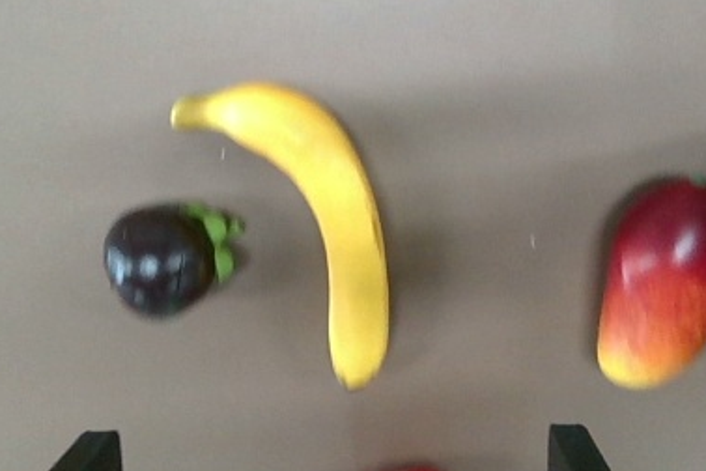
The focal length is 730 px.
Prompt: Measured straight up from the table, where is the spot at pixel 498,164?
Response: 0 centimeters

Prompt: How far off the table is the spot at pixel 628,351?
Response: 4 centimeters

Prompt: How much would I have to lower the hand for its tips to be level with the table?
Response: 26 centimeters

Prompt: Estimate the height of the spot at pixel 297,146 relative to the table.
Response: 3 centimeters

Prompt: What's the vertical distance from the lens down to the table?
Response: 40 centimeters

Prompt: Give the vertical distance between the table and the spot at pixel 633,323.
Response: 5 centimeters

